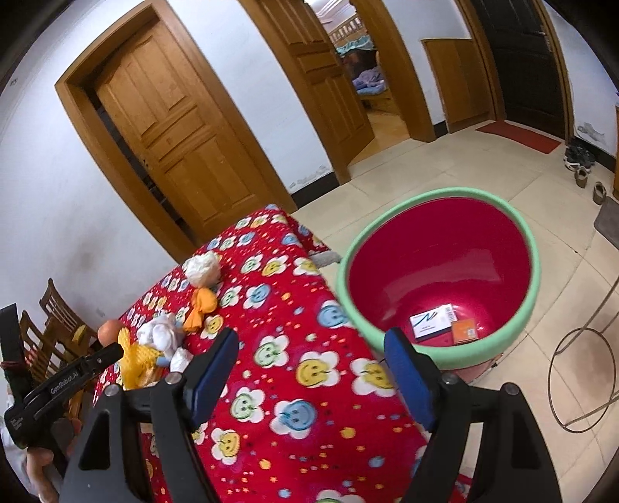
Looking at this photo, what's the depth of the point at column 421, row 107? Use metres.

1.41

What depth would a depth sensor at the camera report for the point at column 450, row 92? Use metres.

1.31

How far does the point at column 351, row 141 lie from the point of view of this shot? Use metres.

1.86

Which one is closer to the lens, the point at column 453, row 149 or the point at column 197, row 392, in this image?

point at column 197, row 392

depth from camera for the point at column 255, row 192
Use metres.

1.69

